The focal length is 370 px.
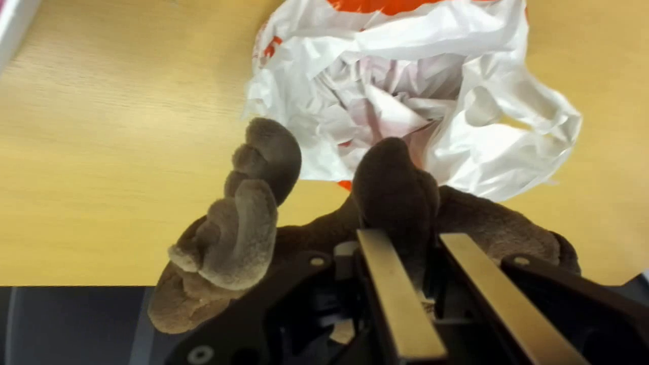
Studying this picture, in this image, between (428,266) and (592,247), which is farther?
(592,247)

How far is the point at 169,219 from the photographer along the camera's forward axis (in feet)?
2.203

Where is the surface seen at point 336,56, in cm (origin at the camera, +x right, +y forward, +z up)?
(1.1, 40.5, 14.0)

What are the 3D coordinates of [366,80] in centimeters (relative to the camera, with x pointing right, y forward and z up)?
(4.8, 44.7, 12.5)

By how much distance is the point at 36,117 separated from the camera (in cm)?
48.6

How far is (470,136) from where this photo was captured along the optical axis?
0.490 m

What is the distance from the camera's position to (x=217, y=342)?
0.082 meters

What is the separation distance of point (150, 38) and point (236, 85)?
11.0 cm

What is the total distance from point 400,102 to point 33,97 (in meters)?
0.461

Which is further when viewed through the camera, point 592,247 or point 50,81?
point 592,247

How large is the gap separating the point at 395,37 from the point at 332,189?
32.5 cm

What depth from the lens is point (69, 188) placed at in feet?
1.920

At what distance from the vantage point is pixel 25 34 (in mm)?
408

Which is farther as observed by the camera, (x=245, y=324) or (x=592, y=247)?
(x=592, y=247)

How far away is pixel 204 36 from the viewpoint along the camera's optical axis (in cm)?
43.6

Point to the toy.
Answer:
[235,235]

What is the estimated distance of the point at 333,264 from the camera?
118 millimetres

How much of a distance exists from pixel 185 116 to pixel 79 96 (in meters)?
0.127
